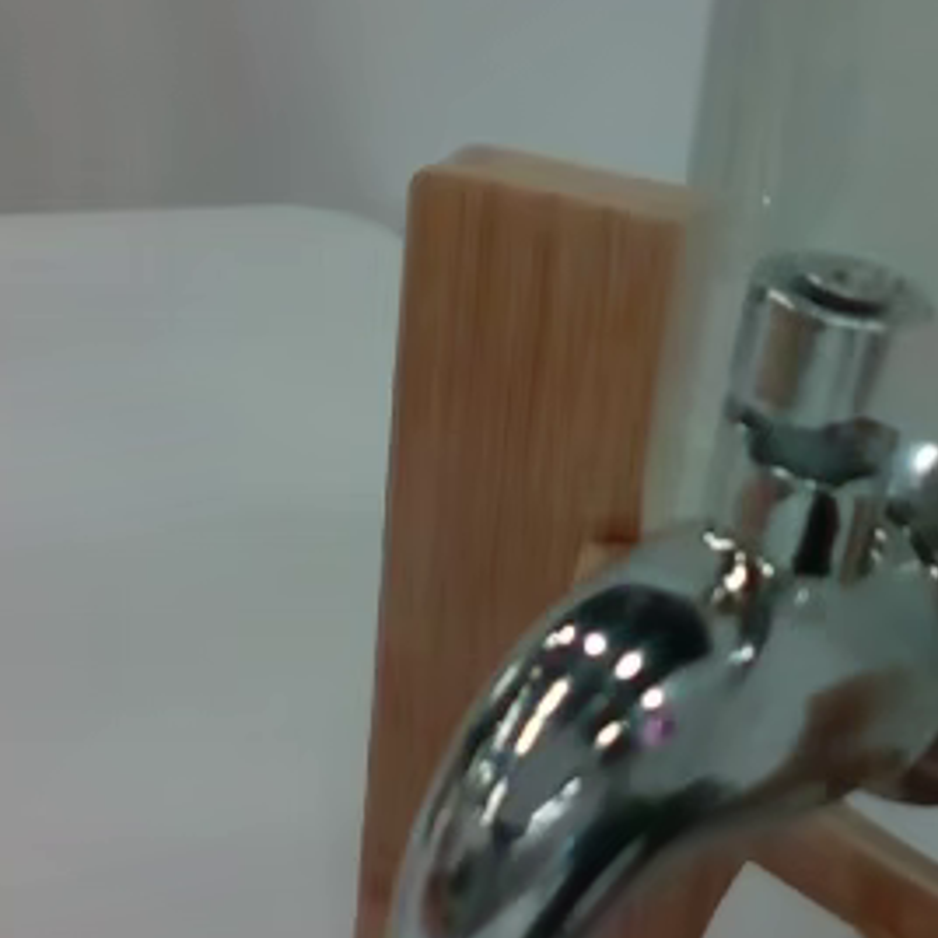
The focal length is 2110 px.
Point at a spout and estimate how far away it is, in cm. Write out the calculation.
Location: (705, 694)
Edges: (395, 905), (920, 563)
Size in pixels = √((920 - 395)² + (905 - 563)²) = 627 px
Physical size ≈ 4.9 cm
Depth = focal length · physical size / size in pixels = 2110 · 4.9 / 627 = 16.5 cm
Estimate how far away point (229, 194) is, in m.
0.745
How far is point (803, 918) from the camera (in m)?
0.378
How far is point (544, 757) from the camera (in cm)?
15.8
